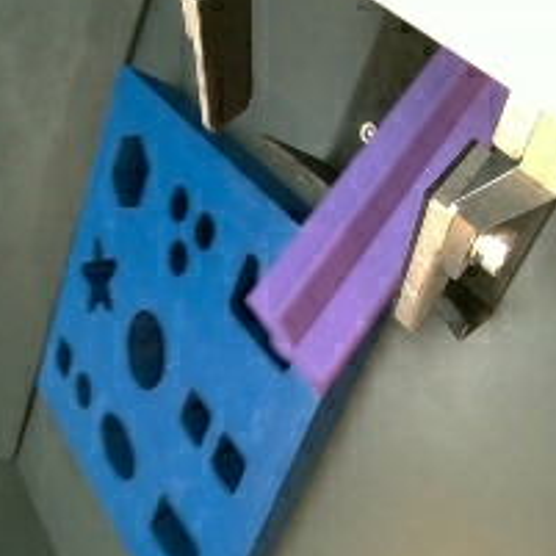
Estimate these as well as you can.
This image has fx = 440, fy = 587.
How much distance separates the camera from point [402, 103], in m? approx. 0.184 meters
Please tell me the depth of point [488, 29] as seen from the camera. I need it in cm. approx. 7.0 centimeters
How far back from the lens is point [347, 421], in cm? approx. 27.7 centimeters
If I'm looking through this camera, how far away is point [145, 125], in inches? approx. 12.0 inches
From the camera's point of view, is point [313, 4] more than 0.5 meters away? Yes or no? no
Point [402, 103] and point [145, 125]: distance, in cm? approx. 19.1 centimeters
